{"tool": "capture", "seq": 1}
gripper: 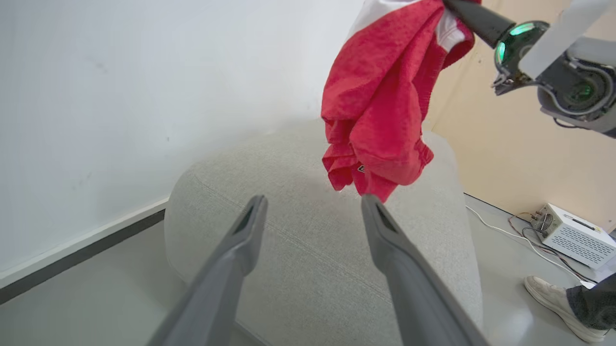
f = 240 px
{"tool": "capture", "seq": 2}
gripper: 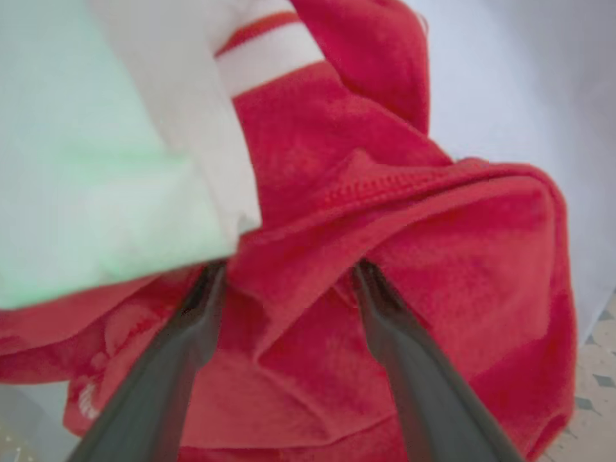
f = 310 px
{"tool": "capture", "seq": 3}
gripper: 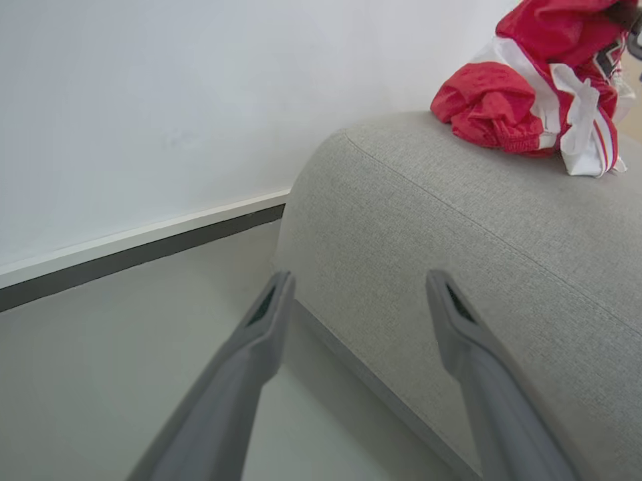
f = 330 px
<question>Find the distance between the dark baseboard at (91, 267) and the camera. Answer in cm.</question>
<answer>52.1</answer>
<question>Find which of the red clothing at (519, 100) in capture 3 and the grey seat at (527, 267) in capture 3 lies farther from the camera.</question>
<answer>red clothing</answer>
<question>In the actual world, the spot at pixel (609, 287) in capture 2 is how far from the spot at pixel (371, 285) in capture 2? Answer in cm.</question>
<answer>30.1</answer>
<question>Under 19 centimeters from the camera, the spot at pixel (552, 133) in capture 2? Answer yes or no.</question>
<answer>Yes.</answer>
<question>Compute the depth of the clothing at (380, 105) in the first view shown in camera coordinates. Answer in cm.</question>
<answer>22.7</answer>
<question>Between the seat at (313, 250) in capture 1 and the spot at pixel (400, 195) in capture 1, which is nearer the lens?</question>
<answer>seat at (313, 250) in capture 1</answer>
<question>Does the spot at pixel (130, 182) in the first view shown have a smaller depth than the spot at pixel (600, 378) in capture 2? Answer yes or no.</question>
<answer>No.</answer>
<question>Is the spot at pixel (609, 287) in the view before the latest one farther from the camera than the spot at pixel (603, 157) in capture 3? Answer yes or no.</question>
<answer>No.</answer>
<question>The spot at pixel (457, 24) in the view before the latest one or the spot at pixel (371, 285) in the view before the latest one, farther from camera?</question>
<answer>spot at pixel (457, 24) in the view before the latest one</answer>
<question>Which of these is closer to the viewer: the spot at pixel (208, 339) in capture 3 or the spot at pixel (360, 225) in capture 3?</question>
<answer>spot at pixel (360, 225) in capture 3</answer>
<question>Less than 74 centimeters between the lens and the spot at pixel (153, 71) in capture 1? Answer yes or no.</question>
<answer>Yes.</answer>
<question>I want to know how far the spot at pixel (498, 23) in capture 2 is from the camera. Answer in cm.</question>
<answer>13.7</answer>
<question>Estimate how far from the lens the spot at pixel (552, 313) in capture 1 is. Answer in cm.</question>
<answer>80.4</answer>
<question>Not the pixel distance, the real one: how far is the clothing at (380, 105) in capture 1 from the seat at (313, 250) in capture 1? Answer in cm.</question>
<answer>21.1</answer>
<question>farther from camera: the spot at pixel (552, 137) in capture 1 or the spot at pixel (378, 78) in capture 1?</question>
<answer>spot at pixel (552, 137) in capture 1</answer>
